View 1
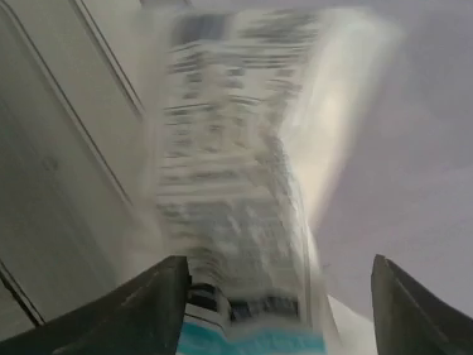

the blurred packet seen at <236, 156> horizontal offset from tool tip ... 0.5 in left.
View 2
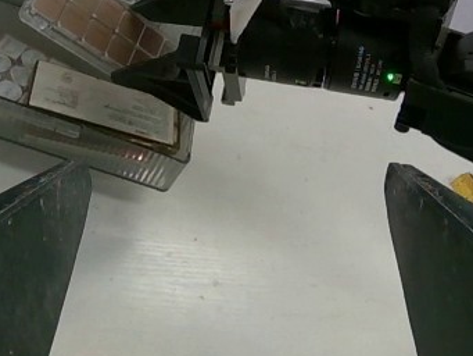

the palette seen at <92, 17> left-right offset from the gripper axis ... 4.5 in left.
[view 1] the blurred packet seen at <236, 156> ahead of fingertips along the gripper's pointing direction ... 0.9 in.
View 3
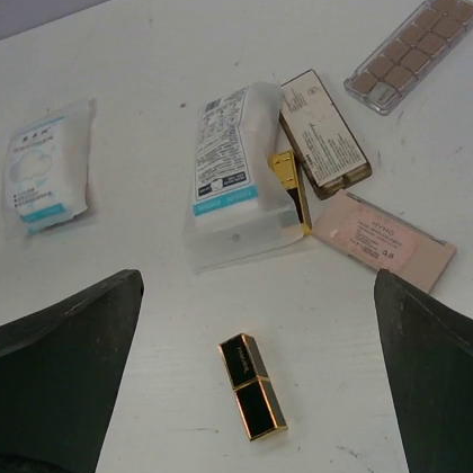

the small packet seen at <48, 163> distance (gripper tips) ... 15.7 in.
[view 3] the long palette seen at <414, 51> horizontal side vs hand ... Right.
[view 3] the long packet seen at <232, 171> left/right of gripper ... Left.
